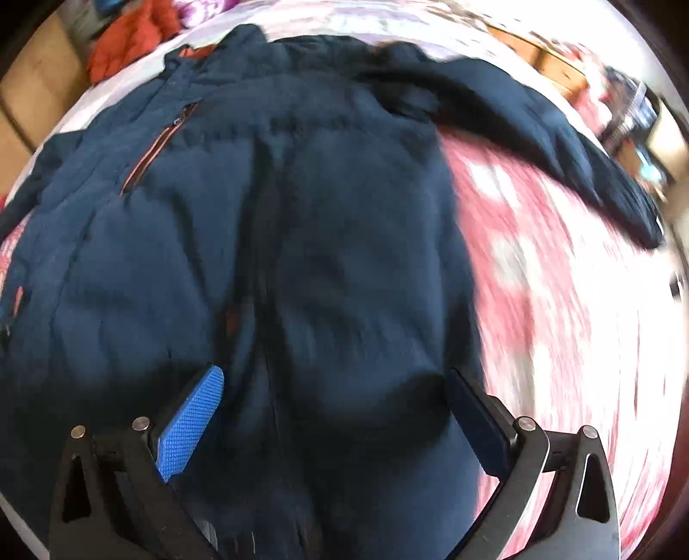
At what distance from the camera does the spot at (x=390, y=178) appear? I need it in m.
0.150 m.
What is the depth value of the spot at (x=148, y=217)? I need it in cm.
14.3 cm.
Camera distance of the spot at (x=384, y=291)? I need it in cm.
12.5 cm.
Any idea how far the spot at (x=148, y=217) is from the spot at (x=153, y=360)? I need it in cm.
9.7 cm.
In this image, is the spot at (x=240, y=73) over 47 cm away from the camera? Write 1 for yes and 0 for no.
0
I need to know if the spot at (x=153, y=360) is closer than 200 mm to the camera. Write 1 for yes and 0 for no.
1
